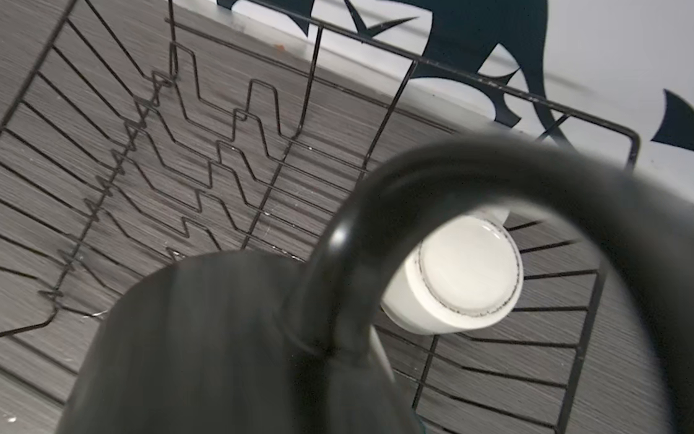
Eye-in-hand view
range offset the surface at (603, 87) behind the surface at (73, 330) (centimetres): 10.5
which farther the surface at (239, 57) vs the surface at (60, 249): surface at (239, 57)
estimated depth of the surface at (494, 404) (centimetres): 41.2
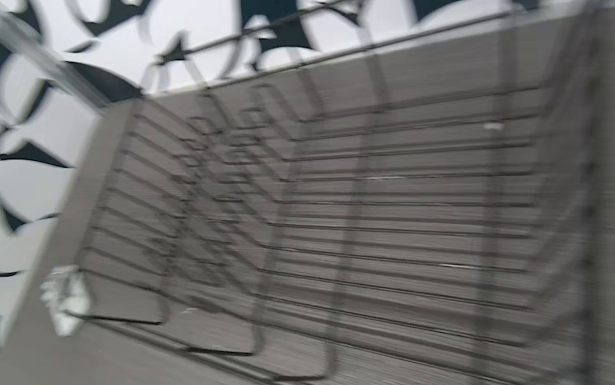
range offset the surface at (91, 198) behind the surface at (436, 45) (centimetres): 17.2
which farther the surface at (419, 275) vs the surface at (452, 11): surface at (452, 11)
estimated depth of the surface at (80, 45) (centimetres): 68.9
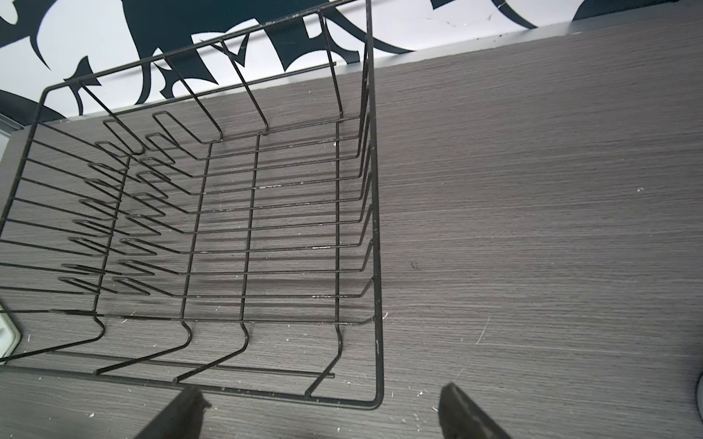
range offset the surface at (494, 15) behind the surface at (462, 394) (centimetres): 30.6
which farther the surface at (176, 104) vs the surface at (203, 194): surface at (176, 104)
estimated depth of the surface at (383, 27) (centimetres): 40.5
